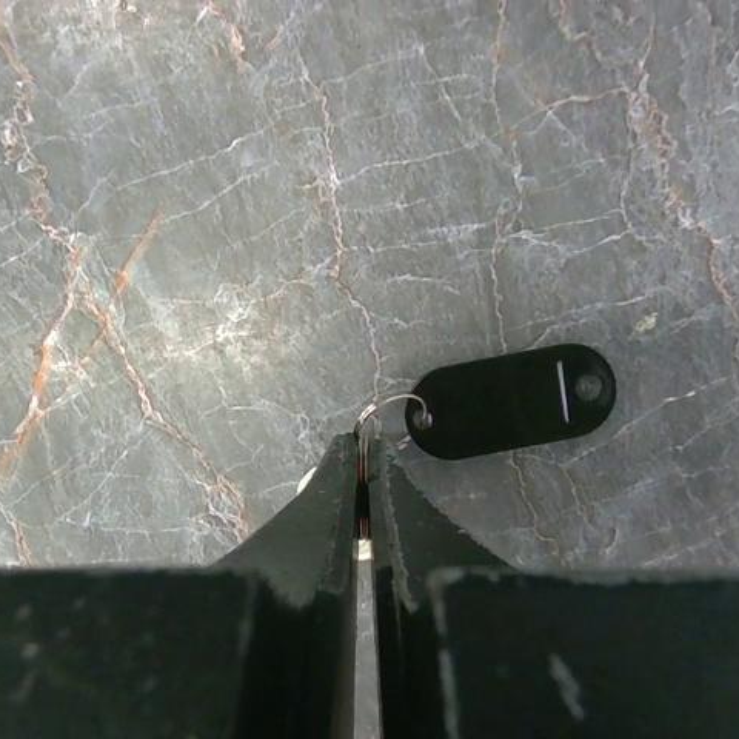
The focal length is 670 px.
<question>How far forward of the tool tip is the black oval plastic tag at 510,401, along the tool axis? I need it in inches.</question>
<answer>0.4</answer>
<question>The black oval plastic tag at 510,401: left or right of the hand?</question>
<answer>right</answer>
